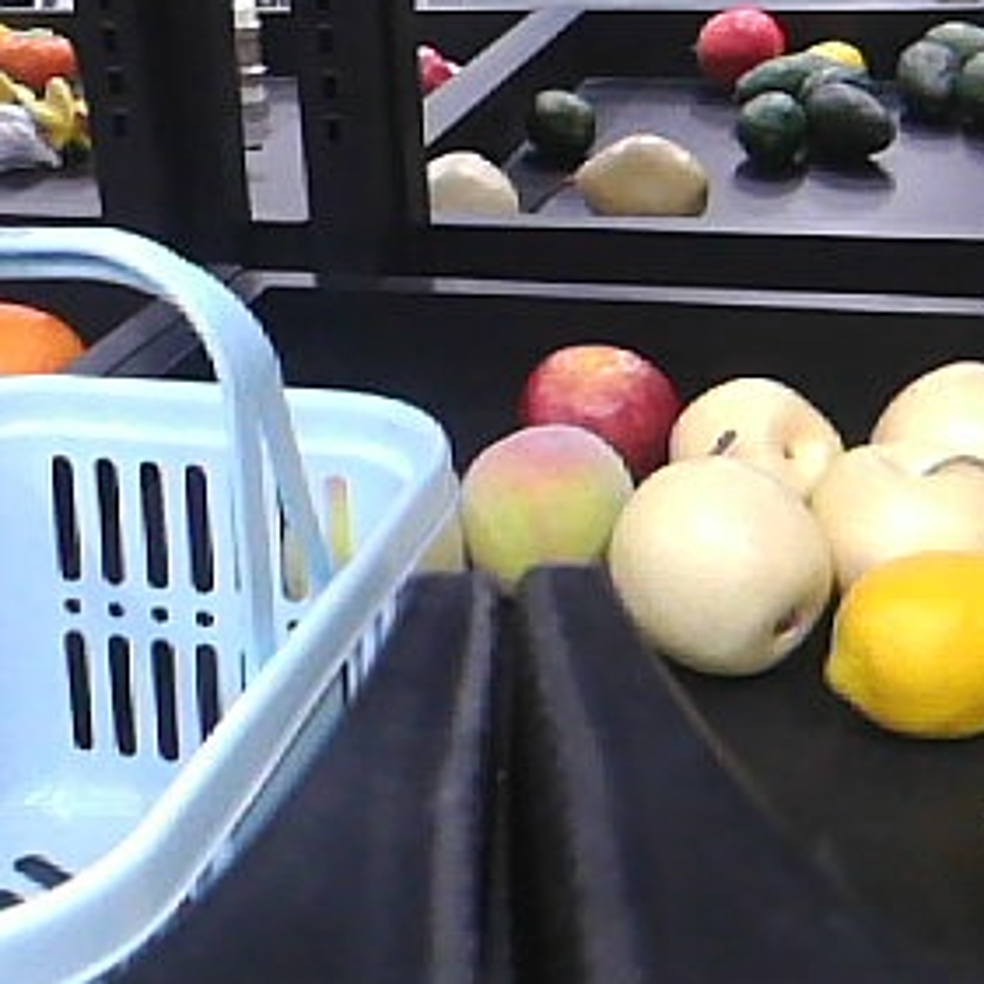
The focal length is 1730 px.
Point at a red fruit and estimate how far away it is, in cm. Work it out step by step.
Pixel: (737, 36)
Edges: (697, 66), (771, 19)
Apparent size = sqrt((771 - 697)^2 + (66 - 19)^2) = 88 px
Real size ≈ 7.9 cm
Distance from the camera = focal length * real size / apparent size = 1730 * 7.9 / 88 = 155.3 cm
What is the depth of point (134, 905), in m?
0.338
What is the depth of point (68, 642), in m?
0.612
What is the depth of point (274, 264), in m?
1.074
